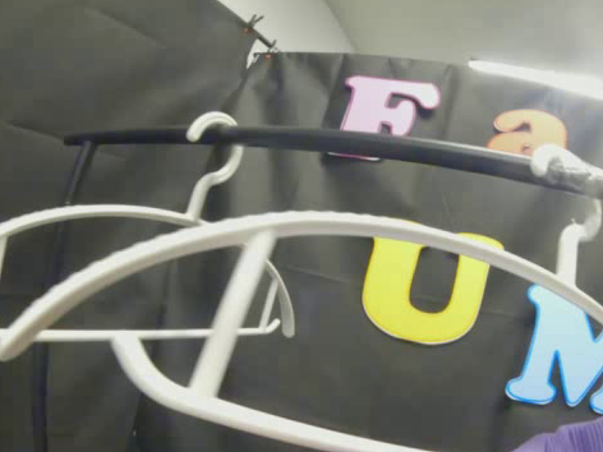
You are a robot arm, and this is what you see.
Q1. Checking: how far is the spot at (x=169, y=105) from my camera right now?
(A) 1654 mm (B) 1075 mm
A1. (B)

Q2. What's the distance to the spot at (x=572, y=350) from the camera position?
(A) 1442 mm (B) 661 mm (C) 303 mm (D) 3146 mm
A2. (B)

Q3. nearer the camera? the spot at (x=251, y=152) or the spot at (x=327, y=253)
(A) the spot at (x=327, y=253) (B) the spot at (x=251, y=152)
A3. (A)

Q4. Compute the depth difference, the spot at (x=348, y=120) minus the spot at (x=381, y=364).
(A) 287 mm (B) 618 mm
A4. (A)

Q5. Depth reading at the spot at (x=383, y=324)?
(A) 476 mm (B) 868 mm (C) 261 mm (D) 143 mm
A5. (B)

